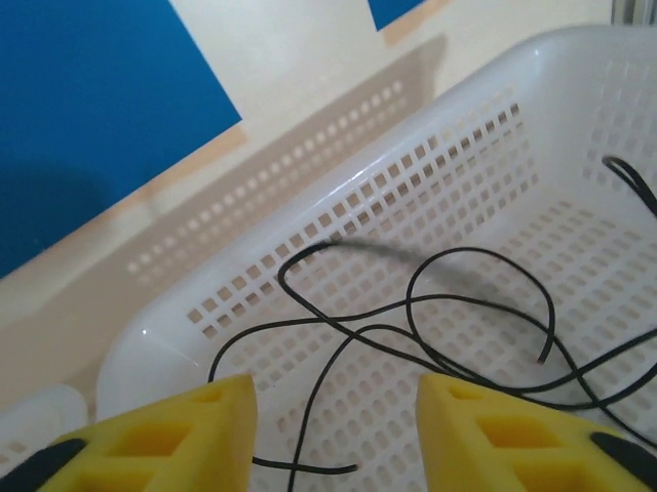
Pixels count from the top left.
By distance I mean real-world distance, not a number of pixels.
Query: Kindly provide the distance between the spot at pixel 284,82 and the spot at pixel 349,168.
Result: Between the spot at pixel 284,82 and the spot at pixel 349,168, the distance is 10.0 cm.
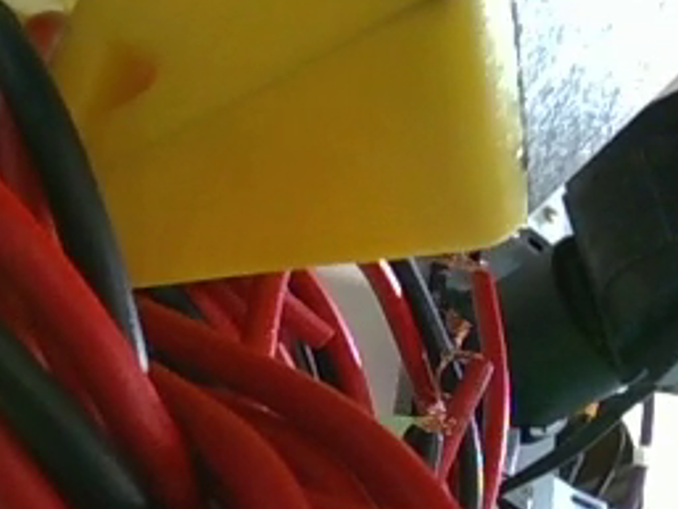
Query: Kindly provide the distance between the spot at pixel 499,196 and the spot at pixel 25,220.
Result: Between the spot at pixel 499,196 and the spot at pixel 25,220, the distance is 3.5 cm.
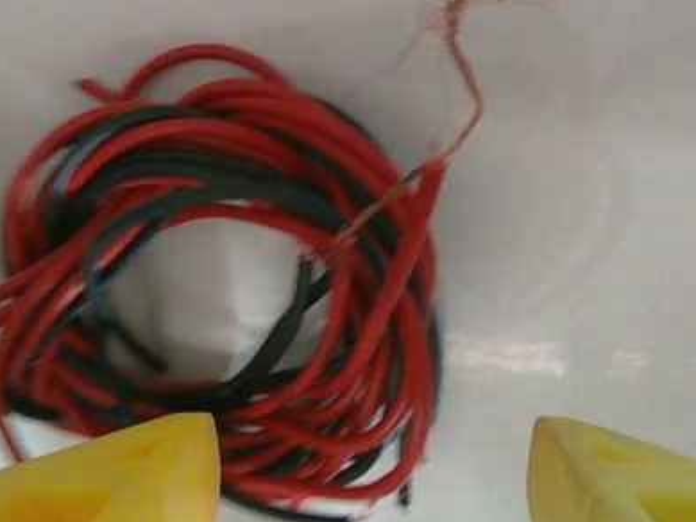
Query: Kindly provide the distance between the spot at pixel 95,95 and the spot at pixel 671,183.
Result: Between the spot at pixel 95,95 and the spot at pixel 671,183, the distance is 12.6 cm.
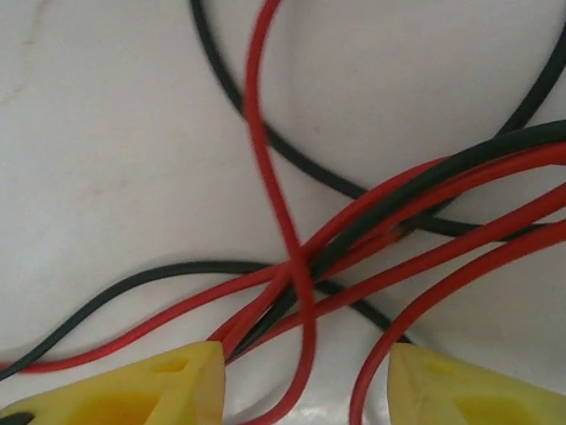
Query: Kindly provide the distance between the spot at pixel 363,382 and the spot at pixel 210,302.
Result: Between the spot at pixel 363,382 and the spot at pixel 210,302, the distance is 4.3 cm.
